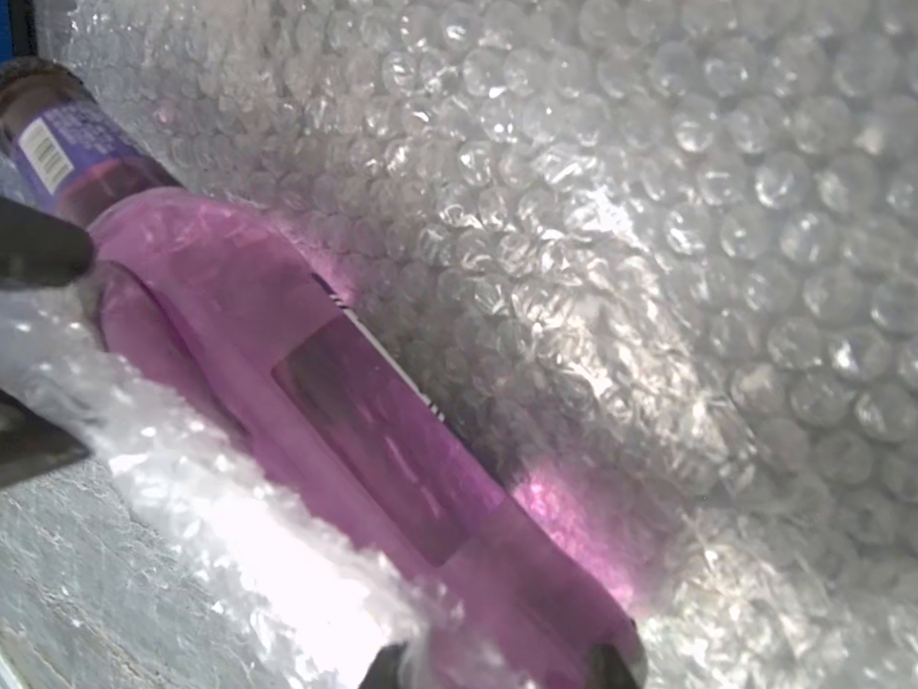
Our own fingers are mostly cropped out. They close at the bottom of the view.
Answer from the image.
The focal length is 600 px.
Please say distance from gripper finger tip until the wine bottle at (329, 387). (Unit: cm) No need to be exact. 7
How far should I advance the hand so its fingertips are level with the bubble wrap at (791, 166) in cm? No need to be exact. 5
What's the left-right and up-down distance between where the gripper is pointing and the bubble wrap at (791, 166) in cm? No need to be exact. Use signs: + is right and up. 5, 6
